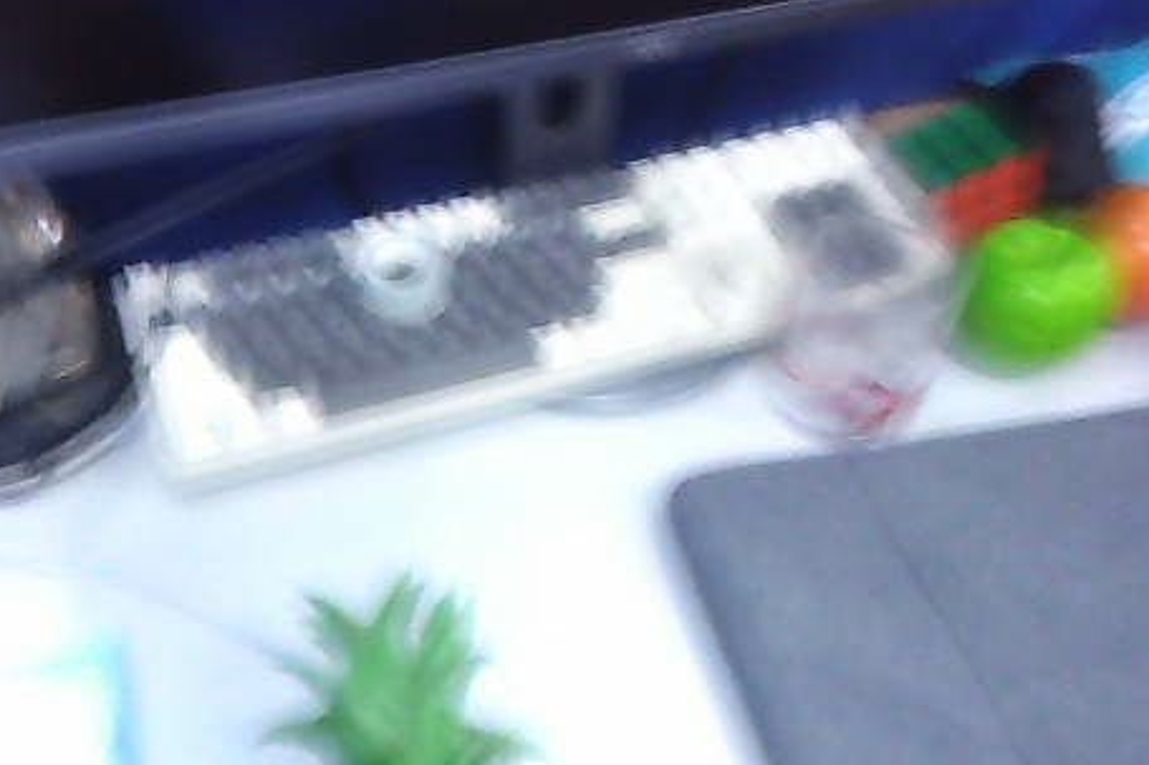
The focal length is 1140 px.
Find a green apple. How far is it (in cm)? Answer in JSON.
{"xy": [1044, 294], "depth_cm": 58.9}
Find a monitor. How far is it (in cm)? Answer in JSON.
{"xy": [66, 29], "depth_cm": 43.3}
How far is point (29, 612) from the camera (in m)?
0.521
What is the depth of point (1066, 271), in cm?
58.7
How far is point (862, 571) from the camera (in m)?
0.498
